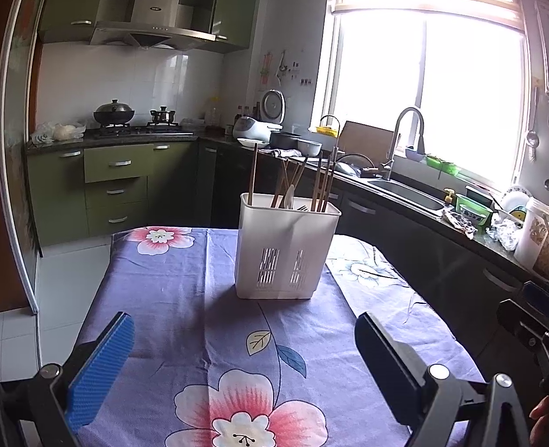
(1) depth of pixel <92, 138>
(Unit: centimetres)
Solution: The camera sees pixel <92, 138> at a depth of 143.3 centimetres.
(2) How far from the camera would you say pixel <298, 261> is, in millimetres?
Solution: In camera coordinates, pixel <298, 261> has a depth of 404 millimetres.
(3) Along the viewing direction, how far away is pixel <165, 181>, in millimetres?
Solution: Pixel <165, 181> has a depth from the camera of 1855 millimetres.
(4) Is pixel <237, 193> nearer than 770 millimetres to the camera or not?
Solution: no
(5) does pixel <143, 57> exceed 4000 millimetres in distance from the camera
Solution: no
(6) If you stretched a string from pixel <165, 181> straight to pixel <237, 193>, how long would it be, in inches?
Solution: Pixel <165, 181> and pixel <237, 193> sit about 24.2 inches from each other.
